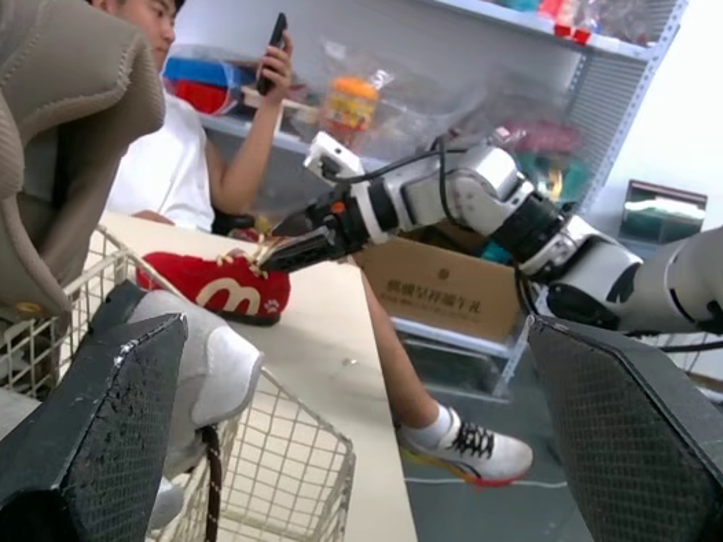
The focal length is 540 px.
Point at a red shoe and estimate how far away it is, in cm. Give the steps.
Location: (227, 285)
Opposite edges: (157, 252), (284, 308)
Span in pixels = √((284 − 157)² + (308 − 252)²) = 139 px
Physical span ≈ 14.7 cm
Depth = focal length × physical span / span in pixels = 540 × 14.7 / 139 = 57.1 cm
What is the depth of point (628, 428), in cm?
7.1
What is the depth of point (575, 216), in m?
0.458
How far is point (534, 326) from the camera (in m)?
0.105
